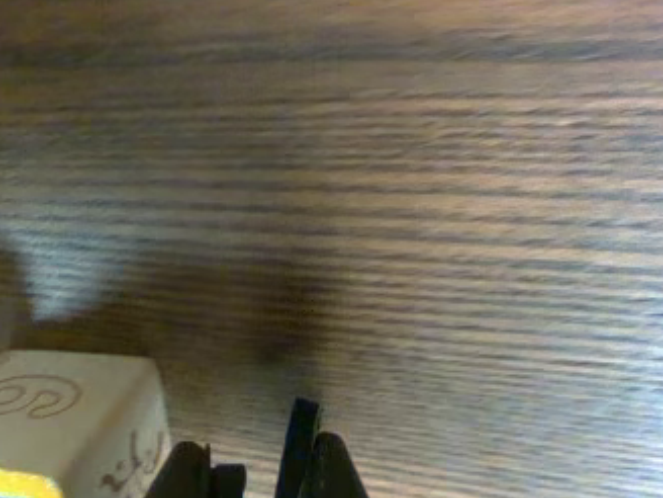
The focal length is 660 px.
Work out which of pixel 560,245 and pixel 7,343 is closer to the camera.
Answer:
pixel 560,245
please estimate depth for pixel 419,185
Report lengths in centimeters. Digits only.
Answer:
8.8
What's the distance to pixel 492,474 from the camera position? Report lengths in centimeters. Digits only.
Answer:
10.1
what is distance of pixel 488,245 to the camera
Report lengths in centimeters. Digits only.
Answer:
9.0
Give the depth of pixel 120,96 relative to the camera. Report lengths in centimeters. Digits only.
Answer:
9.0
What's the depth to pixel 516,306? Report lengths in centimeters. Digits only.
Answer:
9.2
